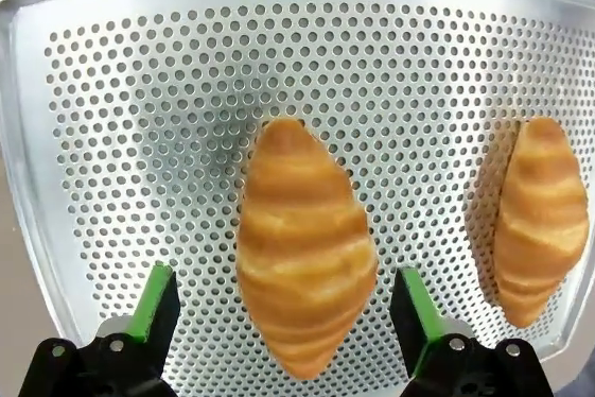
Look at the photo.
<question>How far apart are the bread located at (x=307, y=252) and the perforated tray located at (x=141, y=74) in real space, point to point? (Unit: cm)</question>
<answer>11.2</answer>
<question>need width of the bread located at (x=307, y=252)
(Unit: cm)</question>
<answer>6.4</answer>
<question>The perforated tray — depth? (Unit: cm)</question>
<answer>17.0</answer>
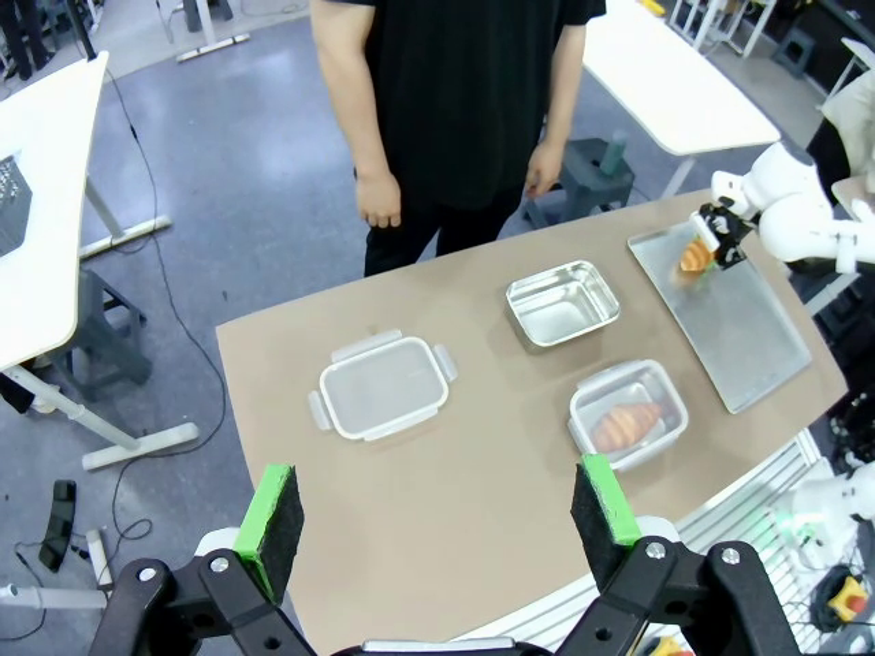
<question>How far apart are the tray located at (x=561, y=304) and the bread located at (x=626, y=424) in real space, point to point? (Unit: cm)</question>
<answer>25.4</answer>
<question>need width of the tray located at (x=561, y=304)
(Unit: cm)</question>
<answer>12.5</answer>
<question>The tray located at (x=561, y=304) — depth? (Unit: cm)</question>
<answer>88.3</answer>
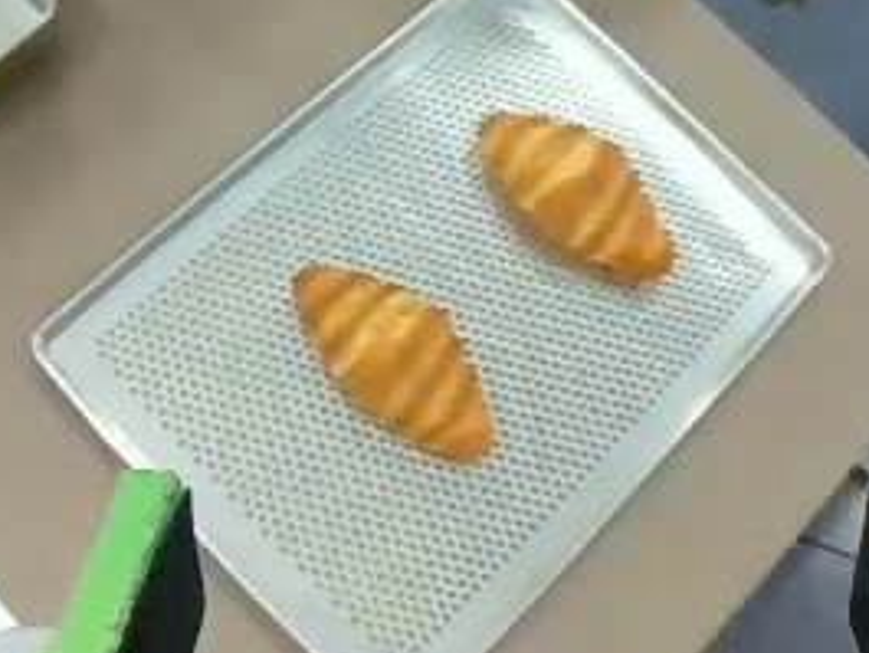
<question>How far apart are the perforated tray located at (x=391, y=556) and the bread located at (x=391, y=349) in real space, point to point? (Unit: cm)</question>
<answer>12.0</answer>
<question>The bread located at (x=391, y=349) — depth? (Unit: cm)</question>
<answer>64.1</answer>
